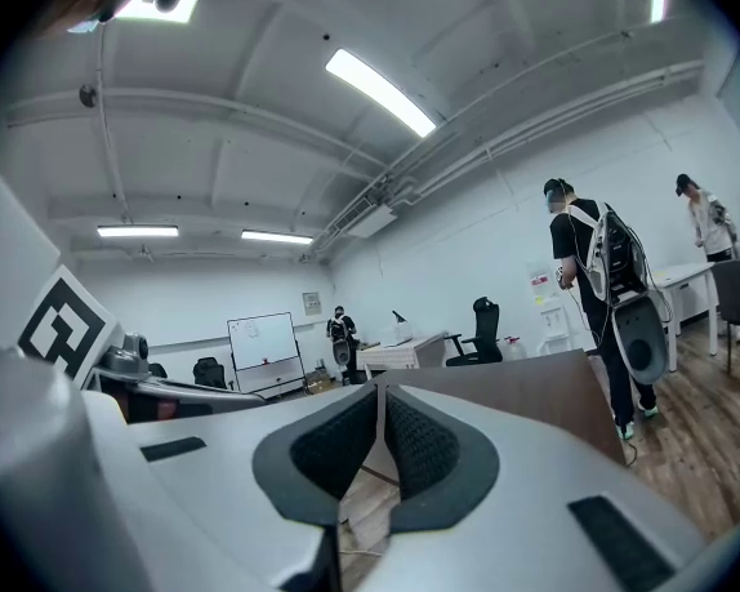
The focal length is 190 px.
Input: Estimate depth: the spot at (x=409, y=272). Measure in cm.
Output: 340.6 centimeters
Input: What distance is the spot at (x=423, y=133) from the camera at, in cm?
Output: 159.3 centimeters
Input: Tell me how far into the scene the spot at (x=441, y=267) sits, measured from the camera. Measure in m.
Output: 2.927 meters
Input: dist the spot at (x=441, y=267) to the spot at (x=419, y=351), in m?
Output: 1.368 meters
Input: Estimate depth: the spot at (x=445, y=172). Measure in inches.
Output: 85.5 inches
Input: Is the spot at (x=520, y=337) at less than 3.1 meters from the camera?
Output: Yes
